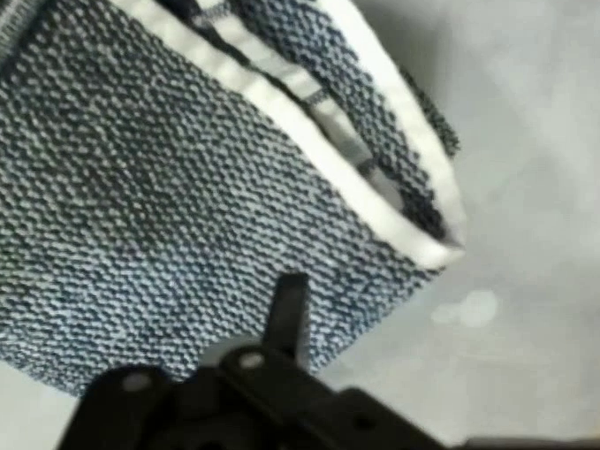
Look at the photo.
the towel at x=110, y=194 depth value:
19.4 cm
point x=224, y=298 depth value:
20.8 cm
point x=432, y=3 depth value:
23.7 cm
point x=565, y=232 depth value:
29.2 cm
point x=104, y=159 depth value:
19.0 cm
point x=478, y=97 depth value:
25.5 cm
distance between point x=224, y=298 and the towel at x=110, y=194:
4.6 cm
